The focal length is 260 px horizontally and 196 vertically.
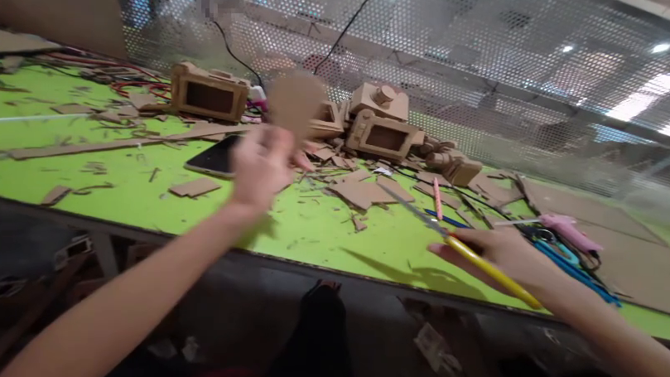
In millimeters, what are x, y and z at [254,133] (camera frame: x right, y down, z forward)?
(-79, -71, 253)

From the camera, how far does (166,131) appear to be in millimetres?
460

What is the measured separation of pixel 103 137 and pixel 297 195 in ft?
1.05

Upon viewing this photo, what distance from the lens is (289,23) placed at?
606mm

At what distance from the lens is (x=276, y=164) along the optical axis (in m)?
0.24

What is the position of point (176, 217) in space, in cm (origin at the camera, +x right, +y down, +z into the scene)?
(-17.8, 4.4, 29.4)

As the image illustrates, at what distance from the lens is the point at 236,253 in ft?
0.95

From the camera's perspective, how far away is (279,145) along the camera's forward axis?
0.25m

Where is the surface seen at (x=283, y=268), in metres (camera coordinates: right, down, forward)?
(-0.056, 0.115, 0.291)

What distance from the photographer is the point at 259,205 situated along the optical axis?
235mm

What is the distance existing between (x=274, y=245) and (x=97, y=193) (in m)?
0.21

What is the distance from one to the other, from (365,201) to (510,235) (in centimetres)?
20.7

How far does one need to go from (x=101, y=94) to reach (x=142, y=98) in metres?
0.07

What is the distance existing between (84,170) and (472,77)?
2.745ft

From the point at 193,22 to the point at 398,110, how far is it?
43.59 inches

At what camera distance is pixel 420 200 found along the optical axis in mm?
519

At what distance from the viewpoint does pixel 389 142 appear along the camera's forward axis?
60.7cm

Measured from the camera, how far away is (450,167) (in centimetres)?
64.2
